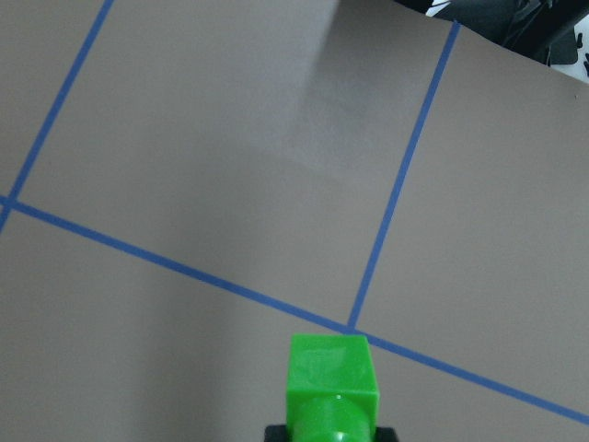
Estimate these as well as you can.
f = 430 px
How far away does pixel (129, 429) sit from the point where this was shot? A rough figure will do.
45 cm

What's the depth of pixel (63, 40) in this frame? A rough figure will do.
49 cm

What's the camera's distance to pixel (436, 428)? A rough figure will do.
48 cm

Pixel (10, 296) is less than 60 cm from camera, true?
yes

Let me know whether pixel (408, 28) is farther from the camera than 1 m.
no

